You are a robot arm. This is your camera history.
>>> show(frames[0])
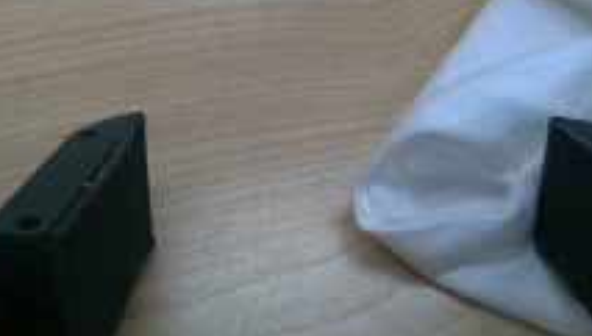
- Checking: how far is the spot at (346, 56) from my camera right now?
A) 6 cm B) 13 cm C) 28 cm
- B)
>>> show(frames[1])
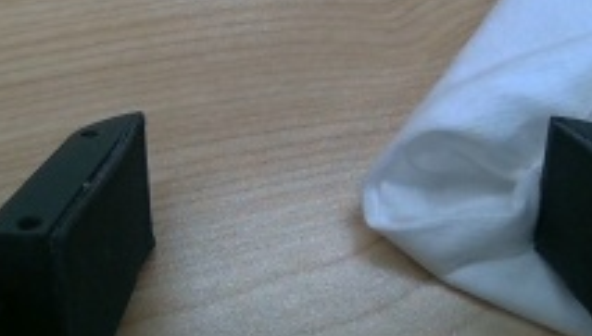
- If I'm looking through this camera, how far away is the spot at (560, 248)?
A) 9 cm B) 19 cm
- A)
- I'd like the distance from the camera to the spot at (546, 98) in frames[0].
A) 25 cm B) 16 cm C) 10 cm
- C)
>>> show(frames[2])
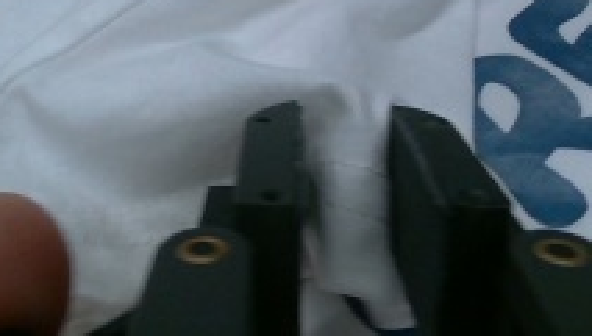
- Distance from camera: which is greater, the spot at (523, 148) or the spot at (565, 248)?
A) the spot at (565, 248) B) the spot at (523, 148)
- B)
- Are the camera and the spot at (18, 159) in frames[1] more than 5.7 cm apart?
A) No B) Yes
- B)
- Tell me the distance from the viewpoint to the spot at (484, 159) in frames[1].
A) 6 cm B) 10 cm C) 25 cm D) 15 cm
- B)
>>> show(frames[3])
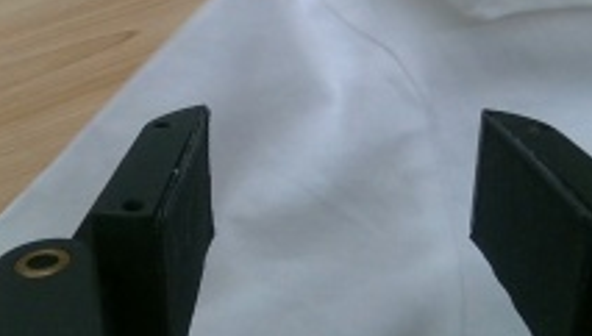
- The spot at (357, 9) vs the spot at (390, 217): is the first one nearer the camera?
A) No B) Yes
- A)
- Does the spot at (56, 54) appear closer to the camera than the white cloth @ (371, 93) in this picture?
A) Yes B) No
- B)
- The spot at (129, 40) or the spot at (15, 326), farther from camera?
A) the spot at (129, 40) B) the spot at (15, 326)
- A)
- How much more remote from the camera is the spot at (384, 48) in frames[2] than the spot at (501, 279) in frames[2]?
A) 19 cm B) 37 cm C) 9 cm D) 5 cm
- D)
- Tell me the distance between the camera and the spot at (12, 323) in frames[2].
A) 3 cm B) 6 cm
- B)
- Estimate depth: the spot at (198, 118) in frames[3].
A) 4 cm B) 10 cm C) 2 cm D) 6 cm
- B)
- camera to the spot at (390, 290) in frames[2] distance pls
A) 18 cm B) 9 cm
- B)
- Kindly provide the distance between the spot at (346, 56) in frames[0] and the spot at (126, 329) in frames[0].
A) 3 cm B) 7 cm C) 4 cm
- B)
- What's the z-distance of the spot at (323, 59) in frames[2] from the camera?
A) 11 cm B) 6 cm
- A)
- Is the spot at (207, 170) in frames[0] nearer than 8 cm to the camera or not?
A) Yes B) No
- B)
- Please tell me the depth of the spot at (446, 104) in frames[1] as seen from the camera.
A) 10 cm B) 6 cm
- A)
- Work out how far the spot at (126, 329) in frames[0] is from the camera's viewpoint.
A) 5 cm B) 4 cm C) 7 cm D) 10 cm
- D)
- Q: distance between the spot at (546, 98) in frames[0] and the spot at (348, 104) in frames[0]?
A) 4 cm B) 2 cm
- A)
